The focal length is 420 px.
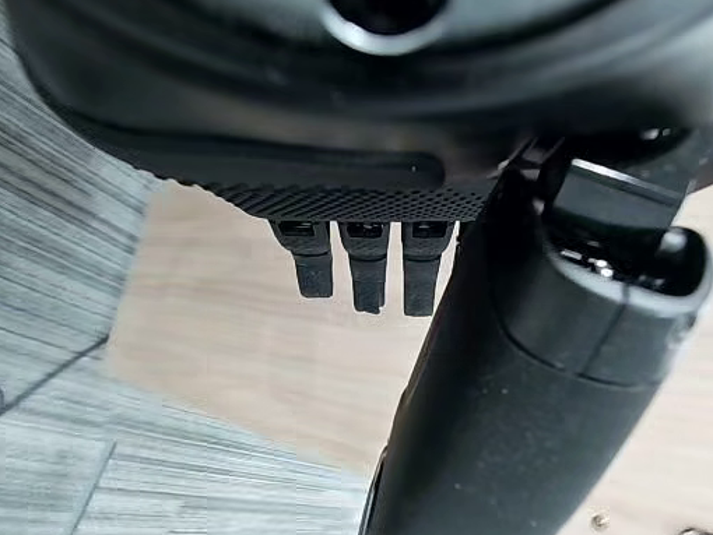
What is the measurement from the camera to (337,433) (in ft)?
1.054

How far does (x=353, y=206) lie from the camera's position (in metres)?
0.096

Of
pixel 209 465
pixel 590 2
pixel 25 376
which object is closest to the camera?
pixel 590 2

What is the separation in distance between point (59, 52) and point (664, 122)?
0.070 meters

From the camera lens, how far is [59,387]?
64.2 centimetres

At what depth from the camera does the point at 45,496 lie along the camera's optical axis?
63.2cm

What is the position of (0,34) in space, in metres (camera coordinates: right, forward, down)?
(-0.432, 0.585, -0.284)

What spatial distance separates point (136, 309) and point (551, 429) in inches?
24.00

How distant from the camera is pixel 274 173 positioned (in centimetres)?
6.7

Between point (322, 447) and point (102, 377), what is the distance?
0.500 meters

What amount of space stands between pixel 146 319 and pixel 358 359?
34.6 centimetres

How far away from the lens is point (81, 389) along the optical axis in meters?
0.662

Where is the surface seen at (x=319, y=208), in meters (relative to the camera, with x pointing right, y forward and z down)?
(-0.008, 0.099, -0.013)

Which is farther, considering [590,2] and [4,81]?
[4,81]

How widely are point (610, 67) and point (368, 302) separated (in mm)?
171

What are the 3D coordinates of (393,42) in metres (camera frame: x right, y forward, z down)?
(0.004, 0.047, -0.024)

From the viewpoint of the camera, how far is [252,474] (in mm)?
871

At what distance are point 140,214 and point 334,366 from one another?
50.4 cm

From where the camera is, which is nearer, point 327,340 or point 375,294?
point 375,294

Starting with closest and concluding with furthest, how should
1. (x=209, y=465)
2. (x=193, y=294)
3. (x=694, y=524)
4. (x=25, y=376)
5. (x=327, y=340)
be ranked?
(x=694, y=524)
(x=327, y=340)
(x=193, y=294)
(x=25, y=376)
(x=209, y=465)

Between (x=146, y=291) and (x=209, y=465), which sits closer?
(x=146, y=291)

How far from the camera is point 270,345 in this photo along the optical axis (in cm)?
39.9

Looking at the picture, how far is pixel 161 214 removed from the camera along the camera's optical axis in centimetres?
59.8
